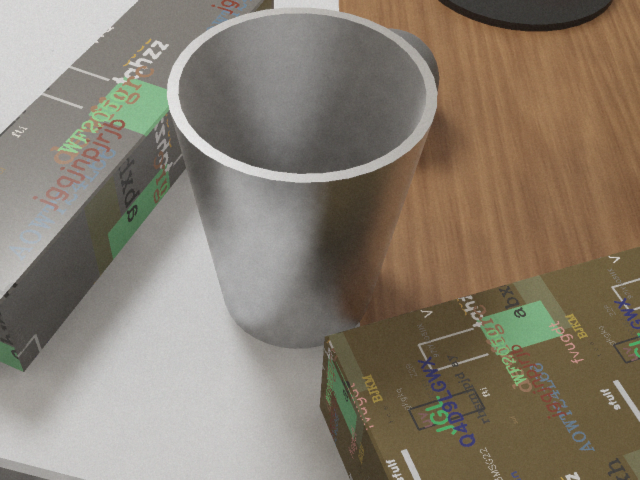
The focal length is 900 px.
> How far apart are the point at 463,277 and the cup at 300,122 in real space, point to point?
3.2 in
> How far is the cup at 300,122 from where the picture was taken?
11.5 in
> I need to know which of the point at 474,389 and the point at 245,402 is farther from the camera.
The point at 245,402
> The point at 276,26 — depth?
10.6 in
